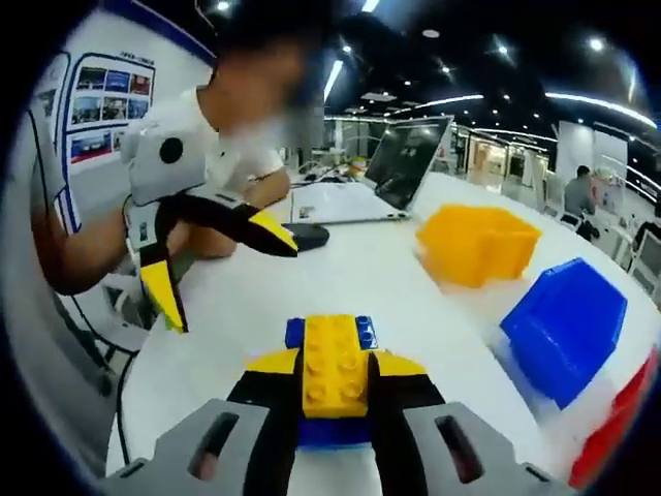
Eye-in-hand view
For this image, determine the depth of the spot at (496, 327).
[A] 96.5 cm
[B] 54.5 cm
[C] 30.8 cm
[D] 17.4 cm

[D]

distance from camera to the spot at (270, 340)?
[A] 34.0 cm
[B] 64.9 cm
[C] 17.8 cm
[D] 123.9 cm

[C]

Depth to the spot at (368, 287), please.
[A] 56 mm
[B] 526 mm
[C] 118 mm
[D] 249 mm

[D]

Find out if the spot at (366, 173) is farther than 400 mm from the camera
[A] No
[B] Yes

[B]

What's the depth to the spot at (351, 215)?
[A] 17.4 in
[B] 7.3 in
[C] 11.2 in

[A]

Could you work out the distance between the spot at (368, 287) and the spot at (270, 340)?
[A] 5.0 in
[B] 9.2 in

[A]

